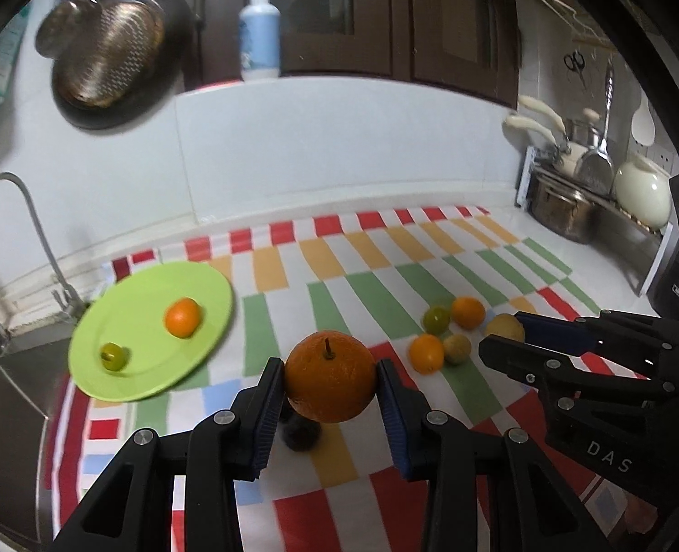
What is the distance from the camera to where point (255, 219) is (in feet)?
1.361

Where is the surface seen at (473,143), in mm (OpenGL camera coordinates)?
(280, 280, -491)

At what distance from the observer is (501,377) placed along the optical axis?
0.217 meters

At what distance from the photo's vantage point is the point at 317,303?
0.999ft

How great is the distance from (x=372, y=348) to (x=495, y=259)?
270 mm

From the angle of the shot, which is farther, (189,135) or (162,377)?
(189,135)

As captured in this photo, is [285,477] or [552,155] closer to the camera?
[285,477]

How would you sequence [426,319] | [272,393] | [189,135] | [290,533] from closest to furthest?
1. [272,393]
2. [290,533]
3. [426,319]
4. [189,135]

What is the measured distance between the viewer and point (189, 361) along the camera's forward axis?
0.214 m

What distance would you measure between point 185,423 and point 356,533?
155mm

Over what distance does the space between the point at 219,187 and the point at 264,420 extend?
387 millimetres

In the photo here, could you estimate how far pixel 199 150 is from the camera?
33.7 centimetres

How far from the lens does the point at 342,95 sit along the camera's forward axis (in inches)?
14.40

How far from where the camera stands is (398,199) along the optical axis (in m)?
0.488

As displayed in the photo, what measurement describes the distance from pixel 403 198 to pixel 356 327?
307 millimetres

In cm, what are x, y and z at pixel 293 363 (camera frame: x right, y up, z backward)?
(-1.7, -3.3, -10.1)

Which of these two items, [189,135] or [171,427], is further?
[189,135]

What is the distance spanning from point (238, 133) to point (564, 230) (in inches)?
26.43

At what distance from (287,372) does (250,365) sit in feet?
0.490

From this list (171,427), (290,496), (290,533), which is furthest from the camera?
(171,427)

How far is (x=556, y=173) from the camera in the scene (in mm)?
466

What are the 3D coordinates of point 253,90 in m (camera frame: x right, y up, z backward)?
(-0.117, 0.263, -0.317)

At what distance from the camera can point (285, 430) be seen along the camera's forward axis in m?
0.165
